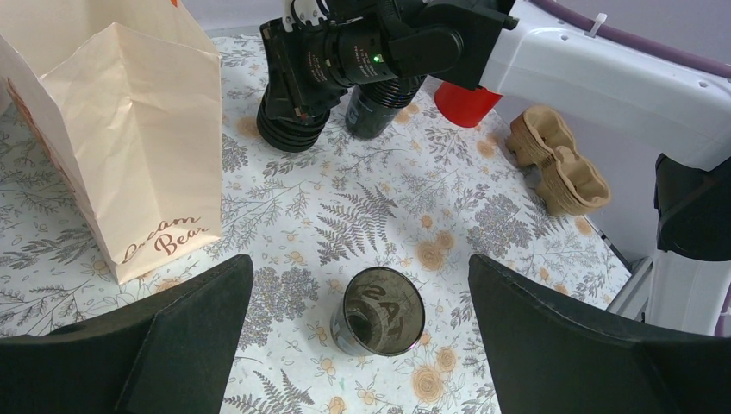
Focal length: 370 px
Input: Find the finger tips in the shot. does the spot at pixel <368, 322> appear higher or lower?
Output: The spot at pixel <368, 322> is lower in the shot.
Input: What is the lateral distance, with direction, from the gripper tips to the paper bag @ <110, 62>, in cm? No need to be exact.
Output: 14 centimeters left.
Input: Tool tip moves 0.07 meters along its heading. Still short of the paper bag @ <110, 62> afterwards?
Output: yes
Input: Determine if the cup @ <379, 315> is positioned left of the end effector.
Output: no
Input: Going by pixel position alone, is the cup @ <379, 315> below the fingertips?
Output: Yes.
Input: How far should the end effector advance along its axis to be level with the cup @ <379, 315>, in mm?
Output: I'd say 110 millimeters.
